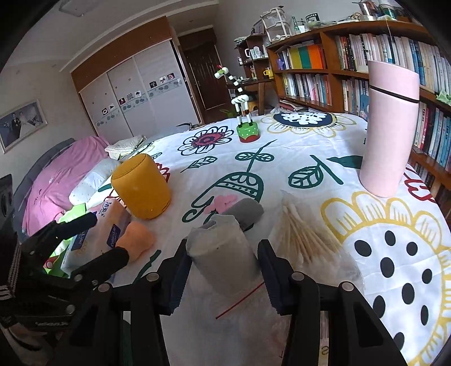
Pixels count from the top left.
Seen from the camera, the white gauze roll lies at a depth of 10.2 cm.
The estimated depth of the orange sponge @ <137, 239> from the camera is 17.8 cm.
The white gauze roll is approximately 3.8 cm in width.
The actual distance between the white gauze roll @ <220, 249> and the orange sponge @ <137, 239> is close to 12.6 cm.
